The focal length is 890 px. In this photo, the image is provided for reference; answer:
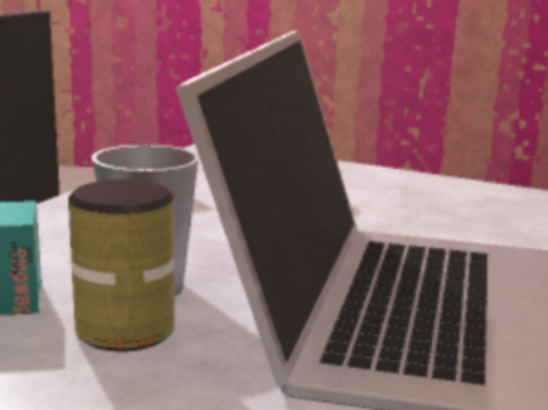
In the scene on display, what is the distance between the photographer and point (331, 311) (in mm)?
683

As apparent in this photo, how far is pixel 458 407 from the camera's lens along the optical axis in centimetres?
55.0

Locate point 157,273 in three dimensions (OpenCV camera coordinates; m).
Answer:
(-0.082, 0.048, 0.623)

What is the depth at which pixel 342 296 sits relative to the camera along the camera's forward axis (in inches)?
28.04

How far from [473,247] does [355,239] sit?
111 mm

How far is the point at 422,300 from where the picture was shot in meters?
0.71

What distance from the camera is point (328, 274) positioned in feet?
2.39

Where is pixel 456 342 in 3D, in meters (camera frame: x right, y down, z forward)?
(0.132, 0.100, 0.635)

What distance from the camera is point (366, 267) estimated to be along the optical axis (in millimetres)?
775

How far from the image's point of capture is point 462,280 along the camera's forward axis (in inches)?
29.66

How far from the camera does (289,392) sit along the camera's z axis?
22.58 inches

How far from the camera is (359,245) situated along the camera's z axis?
83.4cm

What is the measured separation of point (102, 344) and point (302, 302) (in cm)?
14.7

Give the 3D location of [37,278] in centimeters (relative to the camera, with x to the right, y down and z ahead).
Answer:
(-18.4, 5.8, 68.9)
